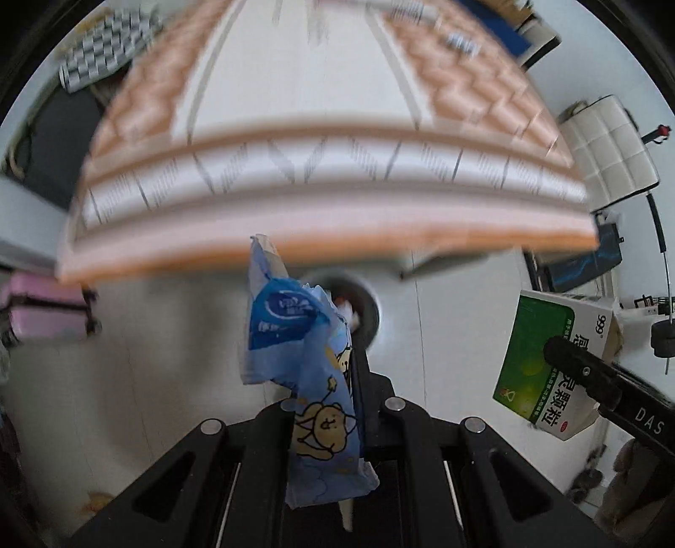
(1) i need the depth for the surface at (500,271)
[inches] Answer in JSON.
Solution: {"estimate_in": 36.9}
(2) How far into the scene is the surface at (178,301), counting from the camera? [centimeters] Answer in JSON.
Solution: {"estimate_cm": 79.3}
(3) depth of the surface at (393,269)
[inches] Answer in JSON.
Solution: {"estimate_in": 34.5}
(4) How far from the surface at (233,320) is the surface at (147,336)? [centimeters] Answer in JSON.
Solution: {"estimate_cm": 38.5}
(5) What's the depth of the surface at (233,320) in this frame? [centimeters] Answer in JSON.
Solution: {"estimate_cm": 81.7}
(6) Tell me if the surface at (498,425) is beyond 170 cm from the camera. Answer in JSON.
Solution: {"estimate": false}
